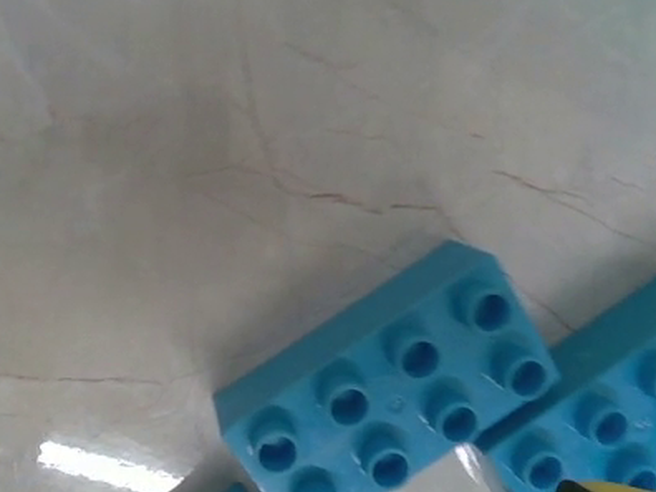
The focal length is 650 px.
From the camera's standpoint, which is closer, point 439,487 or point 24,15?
point 24,15

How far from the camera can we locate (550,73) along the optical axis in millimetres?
147

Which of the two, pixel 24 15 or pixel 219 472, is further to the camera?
pixel 219 472

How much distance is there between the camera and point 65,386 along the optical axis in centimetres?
13.1

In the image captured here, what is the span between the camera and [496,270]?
131 millimetres

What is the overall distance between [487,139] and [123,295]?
0.085 m

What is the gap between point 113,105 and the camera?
0.411 feet

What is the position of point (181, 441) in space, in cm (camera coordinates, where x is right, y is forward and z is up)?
(-3.2, 13.9, -4.3)

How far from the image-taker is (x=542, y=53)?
0.146 meters

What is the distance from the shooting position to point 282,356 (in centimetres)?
13.9

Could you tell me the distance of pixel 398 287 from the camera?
0.139 metres

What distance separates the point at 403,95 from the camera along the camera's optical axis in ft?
0.458

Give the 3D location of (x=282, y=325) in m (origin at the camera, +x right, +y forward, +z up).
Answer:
(-0.010, 0.141, -0.017)

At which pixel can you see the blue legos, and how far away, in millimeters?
[390,393], 130 millimeters

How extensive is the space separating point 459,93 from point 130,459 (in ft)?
0.348

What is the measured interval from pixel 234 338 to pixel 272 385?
0.049 feet

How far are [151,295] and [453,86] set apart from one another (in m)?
0.077
